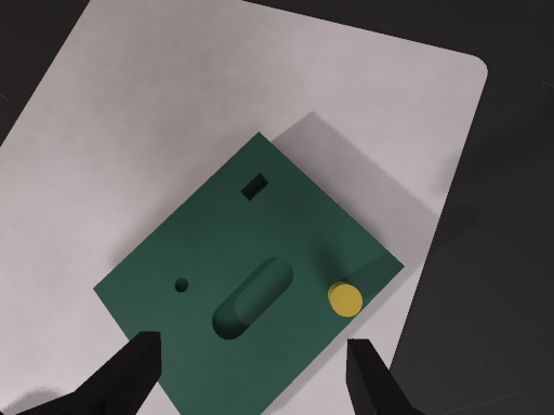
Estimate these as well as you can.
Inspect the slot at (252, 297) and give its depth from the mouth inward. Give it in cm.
0.7 cm
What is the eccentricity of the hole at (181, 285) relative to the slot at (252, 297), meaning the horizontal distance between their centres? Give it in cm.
4.2 cm
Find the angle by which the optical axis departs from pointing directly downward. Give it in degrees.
14°
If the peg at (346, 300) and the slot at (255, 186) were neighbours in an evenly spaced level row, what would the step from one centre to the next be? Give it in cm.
7.7 cm
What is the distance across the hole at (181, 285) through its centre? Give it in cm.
0.8 cm
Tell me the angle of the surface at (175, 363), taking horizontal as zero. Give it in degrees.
0°
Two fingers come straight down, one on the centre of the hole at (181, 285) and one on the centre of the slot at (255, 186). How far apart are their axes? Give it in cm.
7.0 cm
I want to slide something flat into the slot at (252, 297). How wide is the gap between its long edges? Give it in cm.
1.9 cm
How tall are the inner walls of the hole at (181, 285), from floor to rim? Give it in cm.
0.5 cm
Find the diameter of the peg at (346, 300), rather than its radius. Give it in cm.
1.4 cm
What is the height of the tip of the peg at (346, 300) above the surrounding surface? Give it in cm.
2.1 cm
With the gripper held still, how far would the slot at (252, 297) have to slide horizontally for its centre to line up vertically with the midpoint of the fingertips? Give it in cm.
1.8 cm
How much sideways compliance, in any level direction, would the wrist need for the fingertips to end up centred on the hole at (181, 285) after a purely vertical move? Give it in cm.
5.7 cm
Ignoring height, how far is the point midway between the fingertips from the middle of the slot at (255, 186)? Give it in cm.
7.6 cm
